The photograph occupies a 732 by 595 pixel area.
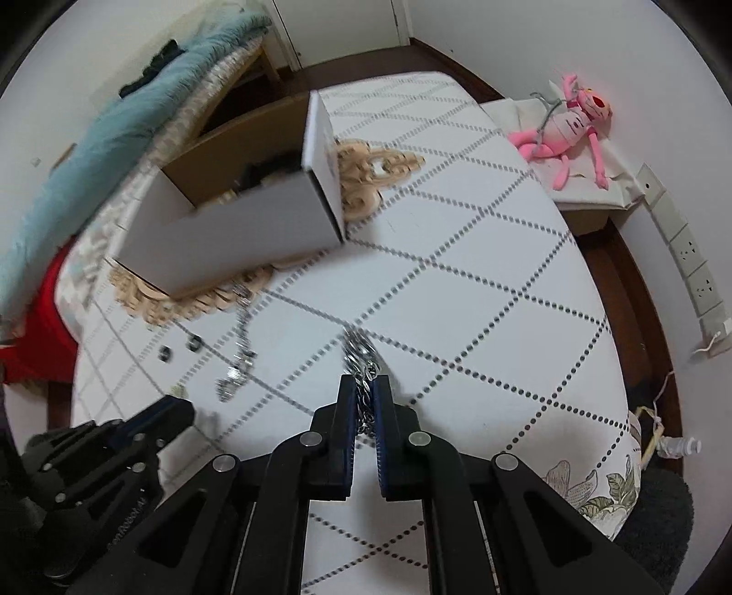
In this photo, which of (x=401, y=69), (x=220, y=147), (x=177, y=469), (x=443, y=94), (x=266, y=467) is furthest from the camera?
(x=401, y=69)

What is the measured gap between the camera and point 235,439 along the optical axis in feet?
0.509

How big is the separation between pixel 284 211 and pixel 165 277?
125mm

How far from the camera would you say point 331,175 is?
177 millimetres

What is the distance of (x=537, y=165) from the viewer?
49.0 cm

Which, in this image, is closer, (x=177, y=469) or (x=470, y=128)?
(x=177, y=469)

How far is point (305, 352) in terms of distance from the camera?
6.64 inches

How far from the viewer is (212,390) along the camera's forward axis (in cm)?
17.2

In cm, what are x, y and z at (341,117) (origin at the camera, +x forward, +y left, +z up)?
(26.8, 2.5, 22.1)

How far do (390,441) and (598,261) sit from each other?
2.663ft

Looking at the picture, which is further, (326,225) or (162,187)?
(162,187)

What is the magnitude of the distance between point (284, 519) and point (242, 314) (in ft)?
0.547

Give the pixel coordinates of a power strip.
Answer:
[687,261]

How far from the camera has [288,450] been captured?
2.70 inches

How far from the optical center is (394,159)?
219 millimetres

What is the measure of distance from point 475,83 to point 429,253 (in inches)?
54.59

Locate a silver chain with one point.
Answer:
(358, 352)

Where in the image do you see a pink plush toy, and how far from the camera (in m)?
(566,133), 0.440 m

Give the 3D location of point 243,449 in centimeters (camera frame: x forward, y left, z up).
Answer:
(15.2, 7.6, -8.7)

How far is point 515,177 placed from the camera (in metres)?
0.188
